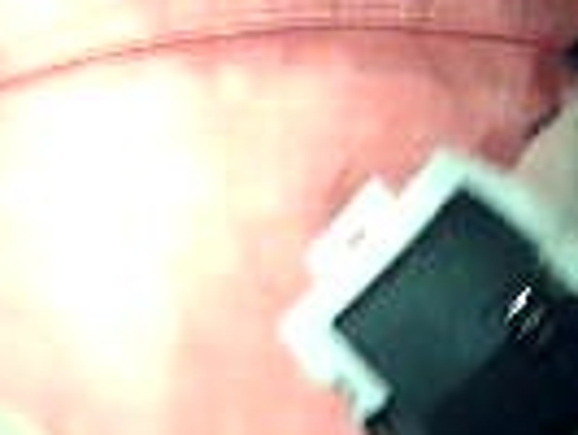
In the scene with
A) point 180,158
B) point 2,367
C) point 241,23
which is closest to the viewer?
point 241,23

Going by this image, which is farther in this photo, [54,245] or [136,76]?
[54,245]

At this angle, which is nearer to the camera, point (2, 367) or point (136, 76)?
point (136, 76)

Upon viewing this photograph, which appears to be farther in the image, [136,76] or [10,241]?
[10,241]

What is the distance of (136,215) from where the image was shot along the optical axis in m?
0.08

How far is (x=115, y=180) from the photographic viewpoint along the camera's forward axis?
0.266 feet

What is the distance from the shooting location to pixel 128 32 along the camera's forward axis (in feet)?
0.19

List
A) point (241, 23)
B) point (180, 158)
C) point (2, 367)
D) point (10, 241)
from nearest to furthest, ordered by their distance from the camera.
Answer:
point (241, 23) < point (180, 158) < point (10, 241) < point (2, 367)

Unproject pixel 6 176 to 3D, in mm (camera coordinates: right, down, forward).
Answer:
(-101, -14, 92)

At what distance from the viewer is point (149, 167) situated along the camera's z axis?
78 mm

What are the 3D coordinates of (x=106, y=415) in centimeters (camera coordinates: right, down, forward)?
(-7.1, 8.2, 10.9)

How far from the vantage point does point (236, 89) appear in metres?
0.07

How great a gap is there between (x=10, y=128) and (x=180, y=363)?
98 mm

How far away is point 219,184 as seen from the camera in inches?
2.97

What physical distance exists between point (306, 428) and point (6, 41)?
146mm

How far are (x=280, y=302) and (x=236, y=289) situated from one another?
1.2cm

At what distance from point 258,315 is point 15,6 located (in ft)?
0.37

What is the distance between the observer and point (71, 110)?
0.257 ft

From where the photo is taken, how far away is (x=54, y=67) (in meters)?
0.07

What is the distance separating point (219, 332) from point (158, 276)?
0.91 inches

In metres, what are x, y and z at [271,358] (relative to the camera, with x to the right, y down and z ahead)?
(-0.004, 0.038, 0.085)

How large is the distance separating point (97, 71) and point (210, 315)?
0.07m

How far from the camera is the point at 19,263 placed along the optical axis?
3.92 inches
